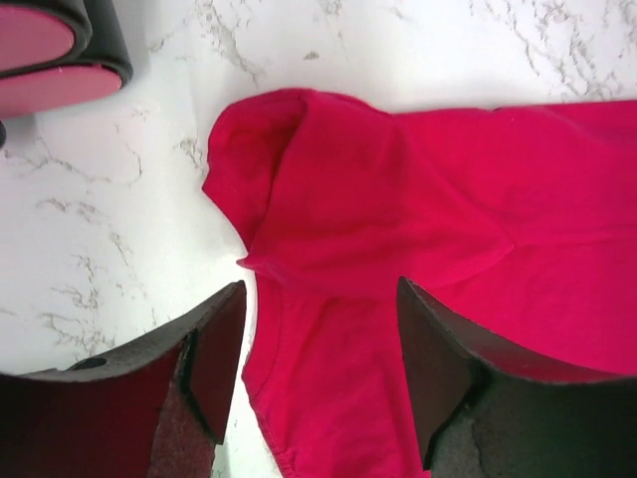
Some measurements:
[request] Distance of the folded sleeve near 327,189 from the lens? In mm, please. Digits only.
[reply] 283
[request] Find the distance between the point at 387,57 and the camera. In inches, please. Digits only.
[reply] 11.7
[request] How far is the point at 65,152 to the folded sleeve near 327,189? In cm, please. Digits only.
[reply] 18.7
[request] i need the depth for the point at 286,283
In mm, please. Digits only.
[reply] 270
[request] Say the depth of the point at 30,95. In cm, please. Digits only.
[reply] 23.4
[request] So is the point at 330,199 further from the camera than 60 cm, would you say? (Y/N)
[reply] N
